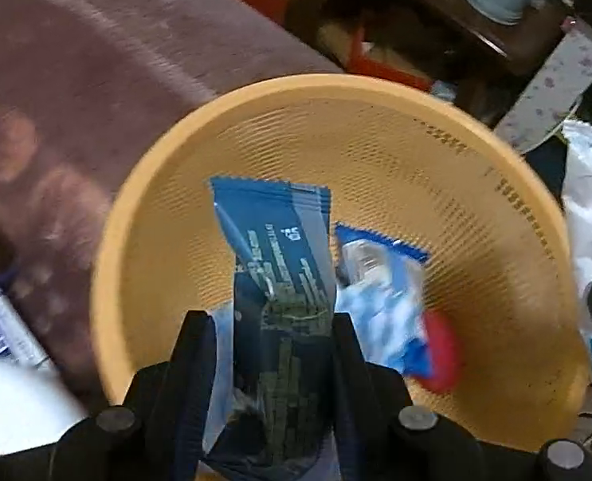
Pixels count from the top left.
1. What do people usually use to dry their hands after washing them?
A towel
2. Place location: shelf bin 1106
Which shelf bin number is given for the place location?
Bin 1106
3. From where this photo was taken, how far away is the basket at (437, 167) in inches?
12.9
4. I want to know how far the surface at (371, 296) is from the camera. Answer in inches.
11.6
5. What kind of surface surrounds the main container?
It is a dark brownish surface with some clutter around the edges.
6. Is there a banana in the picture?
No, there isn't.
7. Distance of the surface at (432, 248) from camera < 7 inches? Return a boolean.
False
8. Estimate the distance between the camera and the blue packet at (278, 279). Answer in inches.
4.2
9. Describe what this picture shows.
A black gripper holds a dark blue packet over a round yellow-orange basket with another packet and a red object inside.
